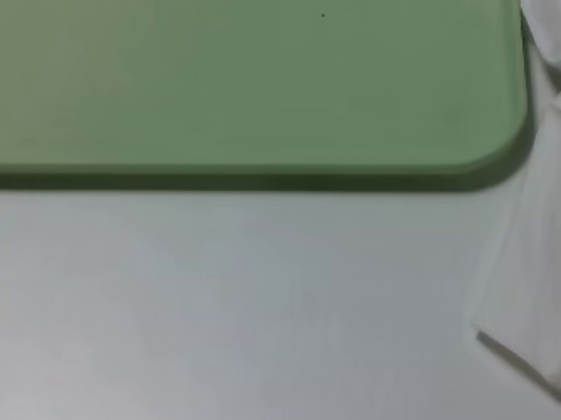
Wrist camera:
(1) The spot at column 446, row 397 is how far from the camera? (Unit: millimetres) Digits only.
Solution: 361
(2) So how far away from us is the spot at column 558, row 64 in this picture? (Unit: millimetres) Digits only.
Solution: 425
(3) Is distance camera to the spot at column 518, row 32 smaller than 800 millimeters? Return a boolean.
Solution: True
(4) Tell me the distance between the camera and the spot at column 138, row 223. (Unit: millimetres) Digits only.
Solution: 405
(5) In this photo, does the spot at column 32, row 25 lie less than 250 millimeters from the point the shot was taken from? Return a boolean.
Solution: False
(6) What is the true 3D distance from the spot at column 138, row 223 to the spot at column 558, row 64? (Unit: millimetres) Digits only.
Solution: 187
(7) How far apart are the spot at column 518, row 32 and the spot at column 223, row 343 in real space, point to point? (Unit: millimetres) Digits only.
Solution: 184
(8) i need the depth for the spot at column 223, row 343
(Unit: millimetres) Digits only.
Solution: 378
